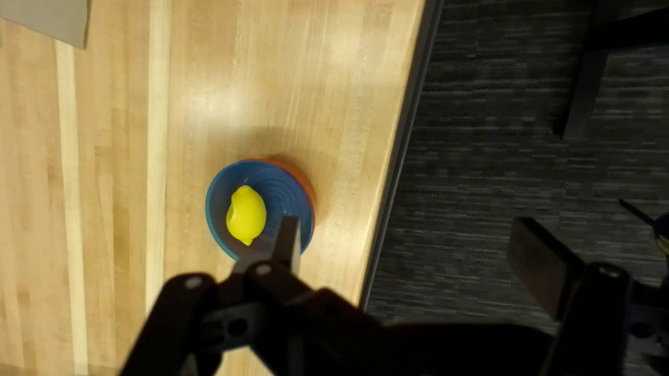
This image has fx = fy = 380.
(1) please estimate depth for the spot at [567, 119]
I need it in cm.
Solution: approx. 119.3cm
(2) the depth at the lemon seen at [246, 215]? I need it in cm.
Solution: approx. 39.0cm
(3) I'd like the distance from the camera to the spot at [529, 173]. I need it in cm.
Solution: approx. 132.3cm
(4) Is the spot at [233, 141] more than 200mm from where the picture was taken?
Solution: yes
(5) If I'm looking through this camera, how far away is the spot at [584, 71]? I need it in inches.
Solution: approx. 45.3in
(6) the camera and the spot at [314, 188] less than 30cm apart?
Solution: no
